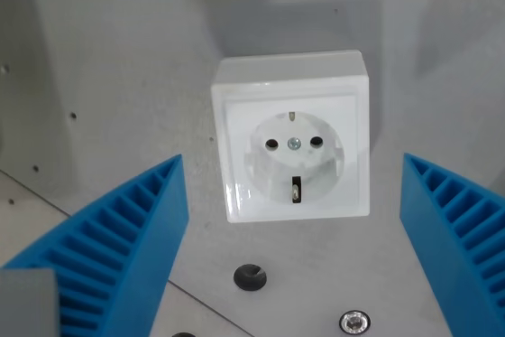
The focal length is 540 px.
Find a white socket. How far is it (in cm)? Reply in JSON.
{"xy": [291, 112], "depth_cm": 21.2}
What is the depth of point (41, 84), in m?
0.258
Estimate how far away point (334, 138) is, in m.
0.220
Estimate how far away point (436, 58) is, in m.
0.250
